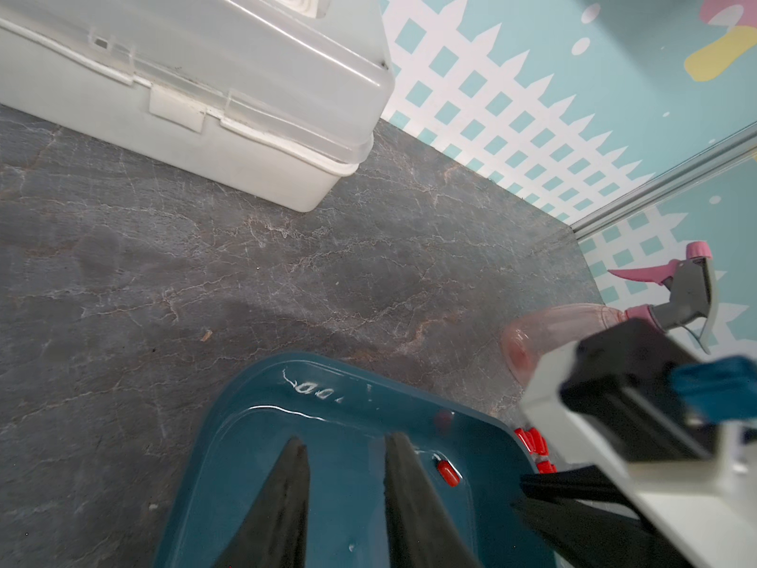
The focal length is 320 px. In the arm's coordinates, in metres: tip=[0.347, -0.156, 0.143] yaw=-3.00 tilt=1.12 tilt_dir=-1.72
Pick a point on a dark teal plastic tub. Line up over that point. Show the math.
Dark teal plastic tub: at (304, 395)
Going straight down, the gripper lands at: (232, 473)
Error right in the picture ≈ 0.035 m
Error up in the picture ≈ 0.042 m
Picture right, in the arm's axes = (cos(yaw), sin(yaw)) = (cos(-3.00), sin(-3.00)) = (-0.990, -0.141)
Picture up, in the arm's axes = (-sin(yaw), cos(yaw)) = (0.141, -0.990)
Move = error right · picture right + error up · picture up = 0.035 · (-0.990, -0.141) + 0.042 · (0.141, -0.990) = (-0.029, -0.047) m
Goal = tip + move = (0.347, -0.156) + (-0.029, -0.047) = (0.318, -0.203) m
Distance to move = √((-0.029)² + (-0.047)²) = 0.055 m
Lined up to begin with (within 0.02 m)? 0.055 ≥ 0.02, so no
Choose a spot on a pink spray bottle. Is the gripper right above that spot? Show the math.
Pink spray bottle: at (550, 328)
Going straight down, the gripper lands at: (232, 473)
Error right in the picture ≈ 0.305 m
Error up in the picture ≈ 0.131 m
Picture right, in the arm's axes = (cos(yaw), sin(yaw)) = (cos(-3.00), sin(-3.00)) = (-0.990, -0.141)
Picture up, in the arm's axes = (-sin(yaw), cos(yaw)) = (0.141, -0.990)
Move = error right · picture right + error up · picture up = 0.305 · (-0.990, -0.141) + 0.131 · (0.141, -0.990) = (-0.283, -0.173) m
Goal = tip + move = (0.347, -0.156) + (-0.283, -0.173) = (0.064, -0.329) m
Distance to move = √((-0.283)² + (-0.173)²) = 0.332 m
Lined up (within 0.02 m)? 0.332 ≥ 0.02, so no
